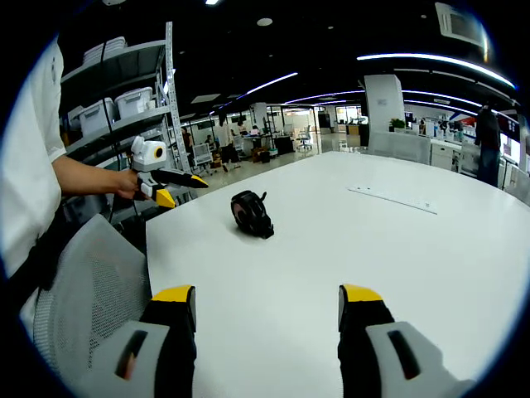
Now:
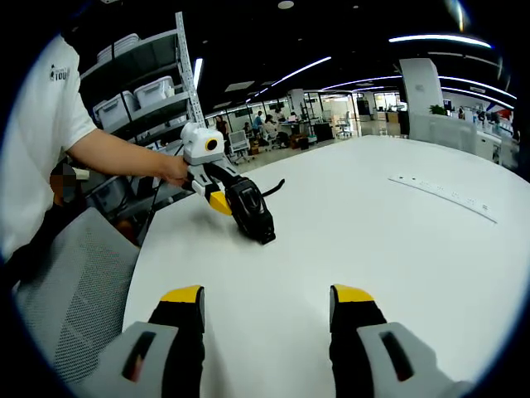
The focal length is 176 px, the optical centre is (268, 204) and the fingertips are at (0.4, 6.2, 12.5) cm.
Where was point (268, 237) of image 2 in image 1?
[269, 233]
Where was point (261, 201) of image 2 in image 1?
[262, 209]
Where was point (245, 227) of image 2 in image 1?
[251, 227]
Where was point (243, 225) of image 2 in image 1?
[249, 226]
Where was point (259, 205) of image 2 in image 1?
[262, 209]
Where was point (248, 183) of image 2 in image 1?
[251, 194]
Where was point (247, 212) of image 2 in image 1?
[254, 215]
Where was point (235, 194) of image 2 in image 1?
[244, 202]
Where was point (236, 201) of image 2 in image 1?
[245, 207]
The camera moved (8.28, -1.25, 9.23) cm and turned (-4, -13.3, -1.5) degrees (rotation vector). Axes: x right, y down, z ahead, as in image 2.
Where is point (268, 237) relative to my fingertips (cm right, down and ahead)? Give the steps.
In image 1: (269, 233)
Lens distortion: small
Corrected for the turn = (269, 233) rotated by (4, 13.3, 1.5) degrees = (310, 222)
Shift in x = 310 - 268 = 42 px
Pixels from centre = 310 - 268 = 42 px
Depth = (focal length * move right - pixels from centre * move ahead) / shift = (176 * 8.28 - 42 * 9.23) / 42 = (1457.28 - 387.66) / 42 = 1069.62 / 42 = 25.5 cm
Right of the camera: about 0.1 cm
Down from the camera: about 4.9 cm
From the fingertips = (right, down, depth) - fingertips = (0.1, 4.9, 25.5) - (0.4, 6.2, 12.5) = (-0.3, -1.3, 13.0) cm
Between the fingers? no
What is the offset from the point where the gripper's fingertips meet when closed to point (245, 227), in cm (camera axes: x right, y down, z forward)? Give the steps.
In image 1: (251, 227)
Lens distortion: small
Corrected for the turn = (251, 227) rotated by (4, 13.3, 1.5) degrees = (292, 215)
Shift in x = 292 - 245 = 47 px
Pixels from centre = 292 - 268 = 24 px
Depth = (focal length * move right - pixels from centre * move ahead) / shift = (176 * 8.28 - 24 * 9.23) / 47 = (1457.28 - 221.52) / 47 = 1235.76 / 47 = 26.3 cm
Right of the camera = (x - centre x) * depth / focal length = (245 - 268) * 26.3 / 176 = -3.4 cm
Down from the camera = (y - centre y) * depth / focal length = (227 - 204) * 26.3 / 176 = 3.4 cm
From the fingertips = (right, down, depth) - fingertips = (-3.4, 3.4, 26.3) - (0.4, 6.2, 12.5) = (-3.8, -2.8, 13.8) cm
Between the fingers? no
